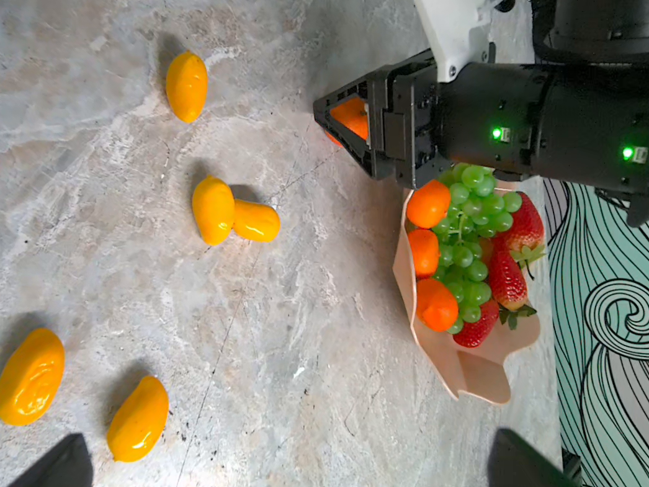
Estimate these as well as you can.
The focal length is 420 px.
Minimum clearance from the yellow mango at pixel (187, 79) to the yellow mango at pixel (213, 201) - 3.3 centimetres
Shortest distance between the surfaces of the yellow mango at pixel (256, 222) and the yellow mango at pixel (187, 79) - 5.5 centimetres
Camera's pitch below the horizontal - 45°
